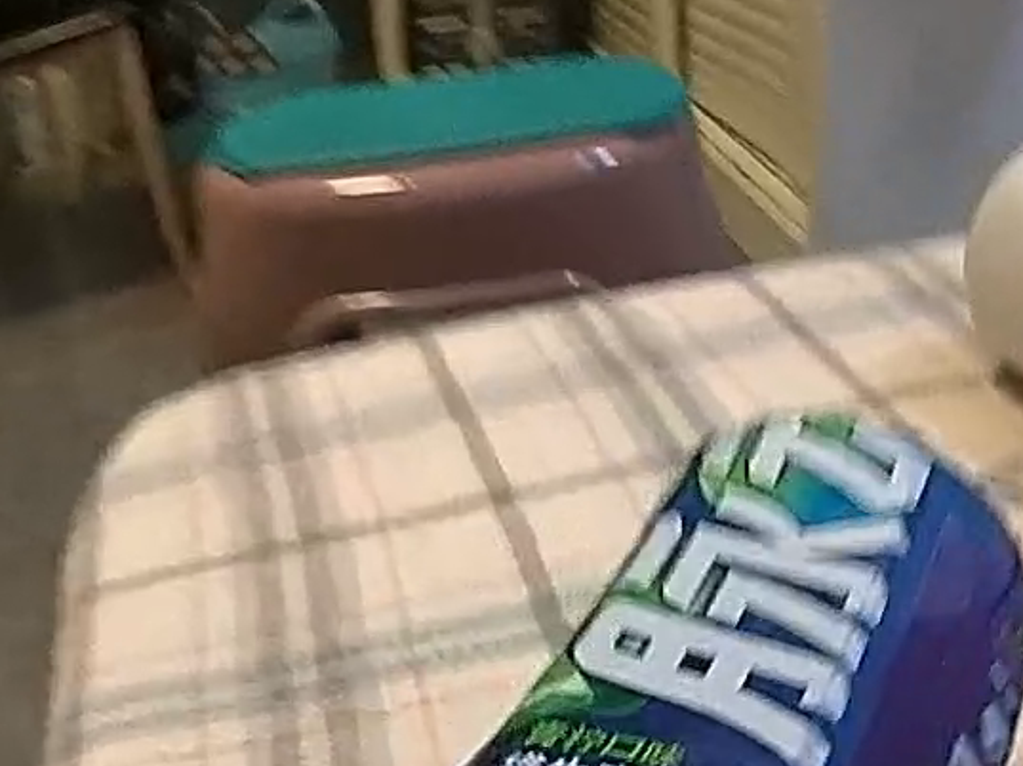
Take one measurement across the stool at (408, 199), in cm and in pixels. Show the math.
True size ≈ 30.6 cm
Edges: (200, 241), (694, 144)
Apparent size = √((694 - 200)² + (241 - 144)²) = 503 px
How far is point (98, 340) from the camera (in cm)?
161.2
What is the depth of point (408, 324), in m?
0.667
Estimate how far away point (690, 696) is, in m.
0.126
